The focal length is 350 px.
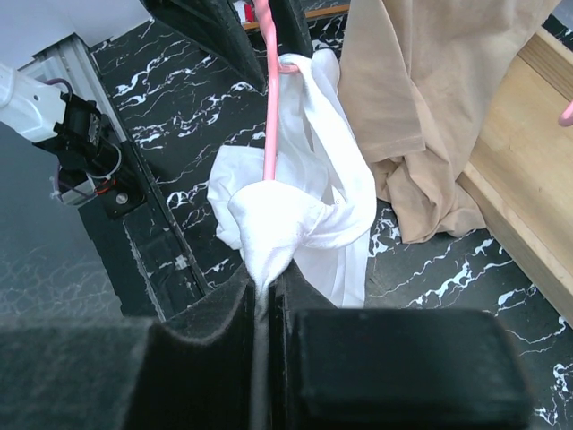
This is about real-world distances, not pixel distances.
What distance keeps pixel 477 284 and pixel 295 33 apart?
16.76 inches

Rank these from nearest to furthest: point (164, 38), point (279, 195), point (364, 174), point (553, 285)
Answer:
point (279, 195), point (364, 174), point (553, 285), point (164, 38)

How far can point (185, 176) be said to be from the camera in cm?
57.5

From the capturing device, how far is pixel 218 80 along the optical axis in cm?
62.2

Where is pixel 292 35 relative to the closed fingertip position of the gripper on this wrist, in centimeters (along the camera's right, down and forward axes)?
(1.1, -11.2, 3.4)

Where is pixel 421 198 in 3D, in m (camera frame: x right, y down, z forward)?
(0.181, -0.027, 0.475)

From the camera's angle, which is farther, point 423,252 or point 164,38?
point 164,38

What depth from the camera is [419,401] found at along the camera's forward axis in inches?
1.17

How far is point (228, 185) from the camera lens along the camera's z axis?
548 mm

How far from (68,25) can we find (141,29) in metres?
0.140

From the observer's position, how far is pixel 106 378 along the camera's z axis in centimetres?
3.0

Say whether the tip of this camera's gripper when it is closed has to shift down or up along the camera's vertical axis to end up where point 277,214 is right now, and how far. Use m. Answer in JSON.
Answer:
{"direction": "up", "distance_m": 0.018}

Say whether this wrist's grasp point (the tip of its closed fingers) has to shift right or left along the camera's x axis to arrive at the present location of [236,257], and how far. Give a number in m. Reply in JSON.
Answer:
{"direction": "left", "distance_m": 0.067}

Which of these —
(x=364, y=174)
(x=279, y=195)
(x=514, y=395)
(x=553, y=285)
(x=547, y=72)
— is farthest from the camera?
(x=547, y=72)

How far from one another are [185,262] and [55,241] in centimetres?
23.3

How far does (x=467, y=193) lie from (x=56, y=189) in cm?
65.5

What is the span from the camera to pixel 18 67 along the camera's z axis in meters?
0.695

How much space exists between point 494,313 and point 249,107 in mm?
480

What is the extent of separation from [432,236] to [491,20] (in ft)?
0.887

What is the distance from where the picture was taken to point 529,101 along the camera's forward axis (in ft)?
1.735

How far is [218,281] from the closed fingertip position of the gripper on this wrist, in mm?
386

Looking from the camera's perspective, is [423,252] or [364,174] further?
[423,252]

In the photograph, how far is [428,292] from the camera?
1.562ft

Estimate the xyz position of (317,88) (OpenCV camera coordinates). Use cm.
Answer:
(1.5, -6.6, 17.8)

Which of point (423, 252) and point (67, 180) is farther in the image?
point (67, 180)

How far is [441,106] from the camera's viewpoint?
0.450 metres

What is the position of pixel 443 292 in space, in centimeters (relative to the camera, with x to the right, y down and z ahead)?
(21.2, 10.0, 47.4)
